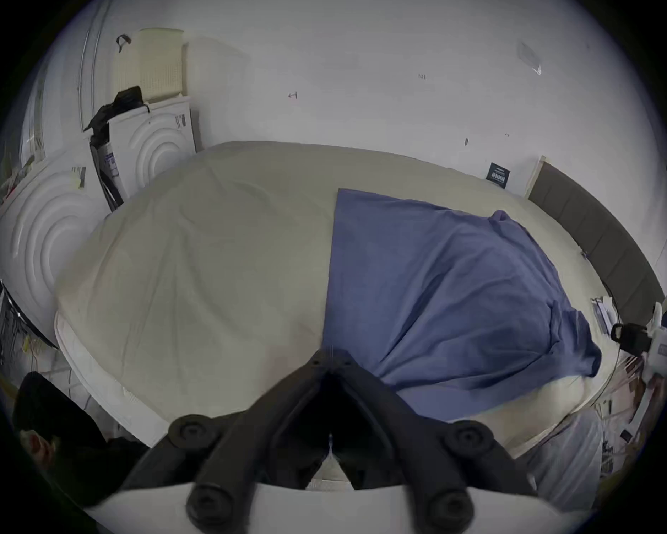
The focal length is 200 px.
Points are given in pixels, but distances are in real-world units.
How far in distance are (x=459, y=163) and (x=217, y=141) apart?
4.829 ft

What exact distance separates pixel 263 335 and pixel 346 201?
1.058 ft

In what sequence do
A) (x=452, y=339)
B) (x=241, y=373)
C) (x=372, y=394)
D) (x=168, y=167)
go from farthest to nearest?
(x=168, y=167) → (x=452, y=339) → (x=241, y=373) → (x=372, y=394)

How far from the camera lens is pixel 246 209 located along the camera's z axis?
38.9 cm

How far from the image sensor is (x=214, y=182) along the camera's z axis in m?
0.49

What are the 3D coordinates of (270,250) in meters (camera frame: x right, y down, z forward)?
(-0.100, -0.027, 0.311)

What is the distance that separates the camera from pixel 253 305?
0.24 meters

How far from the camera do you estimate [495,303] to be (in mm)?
263

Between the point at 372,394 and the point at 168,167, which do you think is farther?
the point at 168,167

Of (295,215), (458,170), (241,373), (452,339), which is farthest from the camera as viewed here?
(458,170)

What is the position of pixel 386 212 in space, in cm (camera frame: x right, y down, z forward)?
(11.1, -11.4, 40.3)

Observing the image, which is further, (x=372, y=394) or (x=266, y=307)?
(x=266, y=307)

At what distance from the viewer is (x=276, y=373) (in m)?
0.19

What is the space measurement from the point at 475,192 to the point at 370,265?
692 mm

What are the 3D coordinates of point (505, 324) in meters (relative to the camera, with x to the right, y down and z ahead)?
(0.271, 0.091, 0.234)

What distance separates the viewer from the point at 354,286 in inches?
10.91

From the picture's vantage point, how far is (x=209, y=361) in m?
0.19

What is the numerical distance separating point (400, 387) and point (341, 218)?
30.3 cm

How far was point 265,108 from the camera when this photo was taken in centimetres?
83.4

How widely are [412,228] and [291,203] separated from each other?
0.843 feet

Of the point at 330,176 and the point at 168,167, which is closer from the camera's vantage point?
the point at 330,176

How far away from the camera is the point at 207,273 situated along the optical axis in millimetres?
268

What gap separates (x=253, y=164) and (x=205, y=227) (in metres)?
0.39
